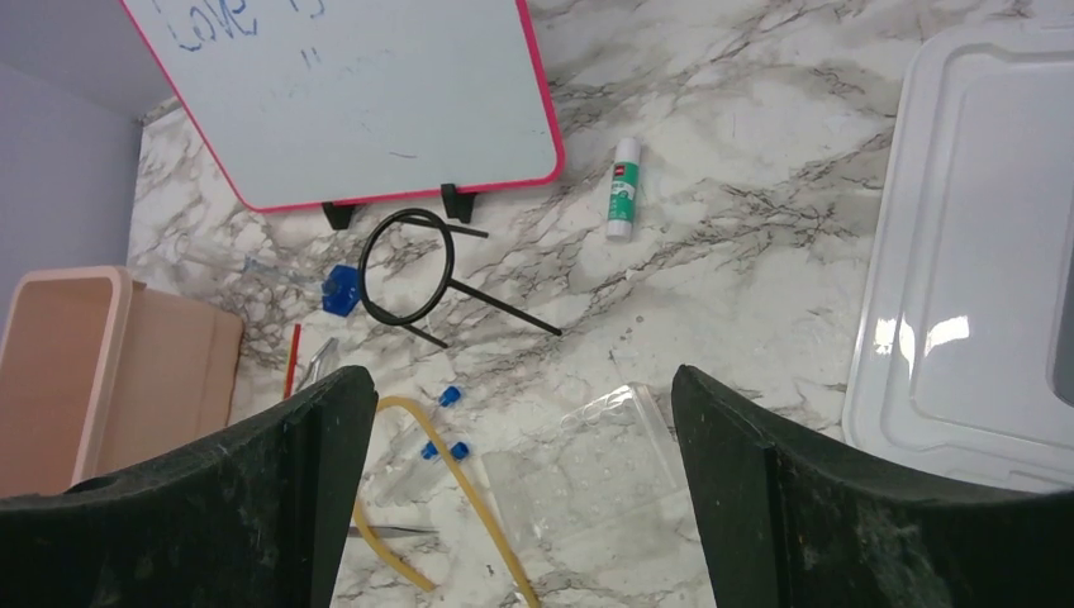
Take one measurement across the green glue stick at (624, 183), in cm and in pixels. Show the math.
Real span ≈ 8.3 cm
Edges: (618, 241), (629, 139)
Span in pixels = √((629 − 618)² + (241 − 139)²) = 103 px
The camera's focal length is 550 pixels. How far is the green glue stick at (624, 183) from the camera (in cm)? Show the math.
Distance from the camera = focal length × real span / span in pixels = 550 × 8.3 / 103 = 44.3 cm
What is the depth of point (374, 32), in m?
0.425
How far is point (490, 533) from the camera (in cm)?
43.4
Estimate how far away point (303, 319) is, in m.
0.586
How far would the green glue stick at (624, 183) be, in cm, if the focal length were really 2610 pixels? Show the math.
Distance from the camera = focal length × real span / span in pixels = 2610 × 8.3 / 103 = 210.3 cm
